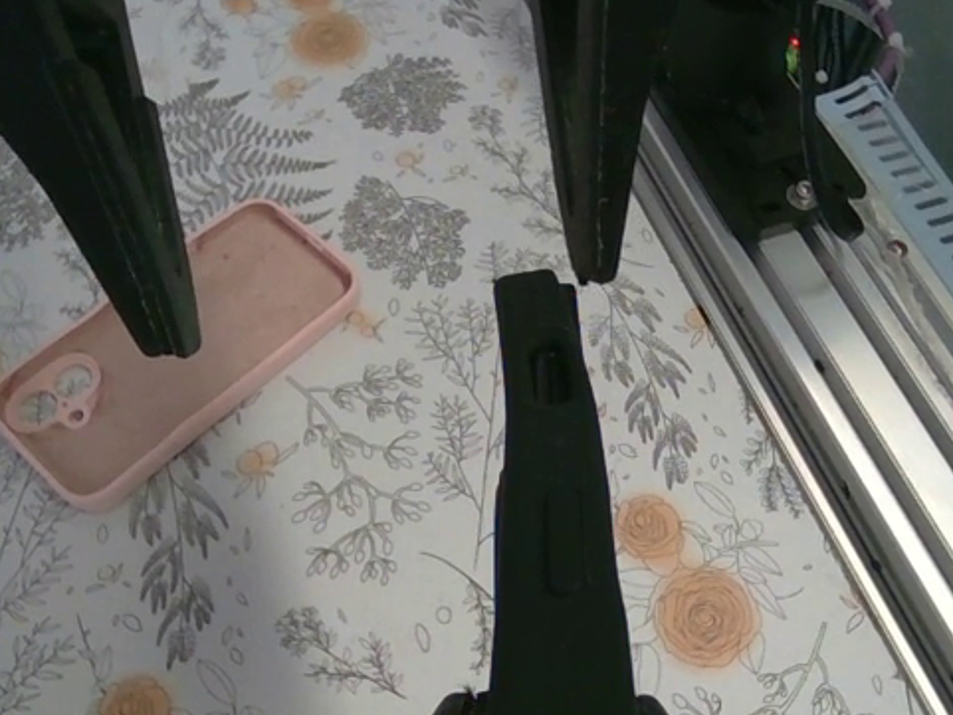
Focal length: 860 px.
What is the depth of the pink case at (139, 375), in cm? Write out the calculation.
True size ≈ 15.4 cm
Endpoints: (32, 463), (314, 235)
Apparent size = √((314 - 32)² + (463 - 235)²) = 363 px
Depth = focal length · true size / apparent size = 860 · 15.4 / 363 = 36.5 cm
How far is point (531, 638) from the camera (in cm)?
8.8
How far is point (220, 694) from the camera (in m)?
0.309
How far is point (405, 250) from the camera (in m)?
0.399
